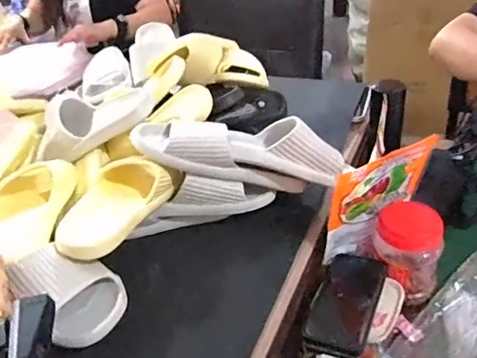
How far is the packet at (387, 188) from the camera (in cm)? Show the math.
Edge pixels: (439, 136), (326, 263)
Real size parallel to the image plane: about 24.7 cm
Size in pixels = sqrt((439 - 326)^2 + (263 - 136)^2) = 170 px
Focal length: about 470 px
Distance = focal length * real size / size in pixels = 470 * 24.7 / 170 = 68.3 cm
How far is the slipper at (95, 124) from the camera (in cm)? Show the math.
Edge pixels: (45, 115), (154, 107)
Real size parallel to the image plane: about 18.4 cm
Size in pixels = sqrt((154 - 45)^2 + (115 - 107)^2) = 109 px
Distance = focal length * real size / size in pixels = 470 * 18.4 / 109 = 79.3 cm
